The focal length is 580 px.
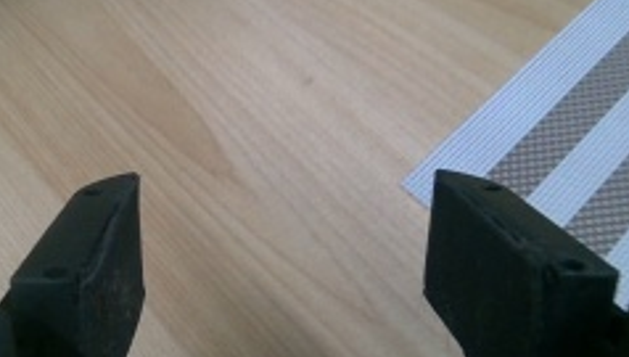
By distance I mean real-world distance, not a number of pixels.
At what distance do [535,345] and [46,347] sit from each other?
6.0cm

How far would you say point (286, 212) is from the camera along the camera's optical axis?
15.1 cm

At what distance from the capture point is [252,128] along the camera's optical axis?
0.532 feet

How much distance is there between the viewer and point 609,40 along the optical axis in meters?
0.19

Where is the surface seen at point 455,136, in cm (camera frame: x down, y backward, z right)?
(-1.2, -16.6, 3.8)

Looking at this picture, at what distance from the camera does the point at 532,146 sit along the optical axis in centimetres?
16.6

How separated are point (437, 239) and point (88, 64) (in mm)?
121

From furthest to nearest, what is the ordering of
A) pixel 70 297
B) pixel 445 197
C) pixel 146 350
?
1. pixel 146 350
2. pixel 445 197
3. pixel 70 297

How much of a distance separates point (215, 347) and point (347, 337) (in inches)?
1.23

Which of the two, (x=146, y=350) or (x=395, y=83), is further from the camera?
(x=395, y=83)

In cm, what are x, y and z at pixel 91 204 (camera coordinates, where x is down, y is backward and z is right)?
(0.4, -8.5, -3.4)

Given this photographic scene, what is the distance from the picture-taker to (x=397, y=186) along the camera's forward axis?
157mm

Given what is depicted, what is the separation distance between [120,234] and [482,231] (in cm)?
5.3

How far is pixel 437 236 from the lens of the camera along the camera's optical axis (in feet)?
0.33

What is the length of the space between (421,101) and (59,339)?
0.13 m

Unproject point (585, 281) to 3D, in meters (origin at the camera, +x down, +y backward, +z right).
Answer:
(0.012, -0.073, 0.032)

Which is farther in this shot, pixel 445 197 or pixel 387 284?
pixel 387 284

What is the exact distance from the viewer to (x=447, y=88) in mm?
173

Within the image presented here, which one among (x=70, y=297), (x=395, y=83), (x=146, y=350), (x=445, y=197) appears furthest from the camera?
(x=395, y=83)

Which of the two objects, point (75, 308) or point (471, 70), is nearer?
point (75, 308)

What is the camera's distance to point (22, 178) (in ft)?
0.49

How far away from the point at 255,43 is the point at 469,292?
112mm

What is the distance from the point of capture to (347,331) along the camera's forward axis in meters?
0.14
